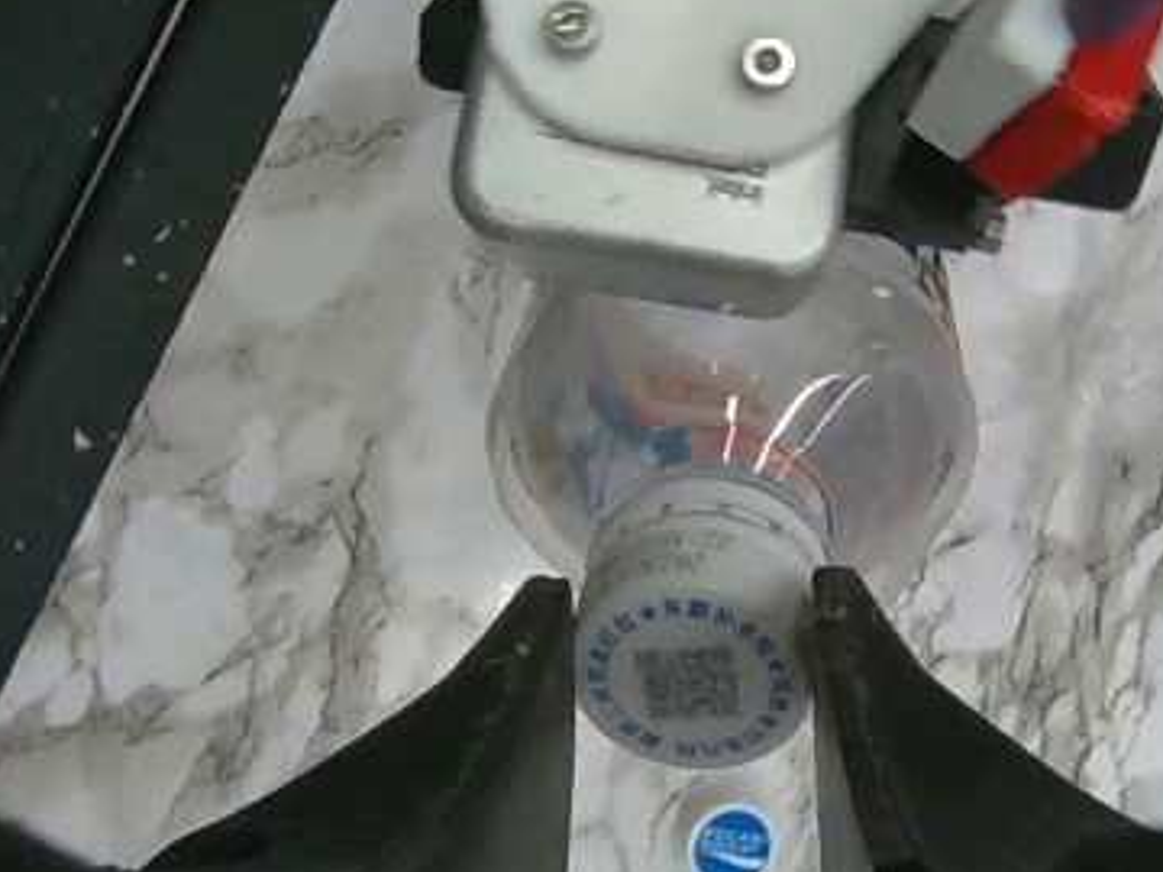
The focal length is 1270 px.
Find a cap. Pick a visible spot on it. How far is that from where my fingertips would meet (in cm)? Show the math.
Where the fingertips would meet: at (699, 601), depth ≈ 14.9 cm
Cap: at (702, 563), depth ≈ 13.7 cm
Forward = object depth - fingertip depth = 13.7 - 14.9 = -1.2 cm
Right of the fingertips ≈ 0.1 cm
Down from the fingertips ≈ -0.6 cm
Straight-line distance = sqrt(forward^2 + right^2 + down^2) = sqrt((-1.2)^2 + 0.1^2 + (-0.6)^2) = 1.3 cm
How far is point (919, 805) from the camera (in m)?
0.079
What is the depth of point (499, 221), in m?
0.131
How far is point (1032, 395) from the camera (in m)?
0.418
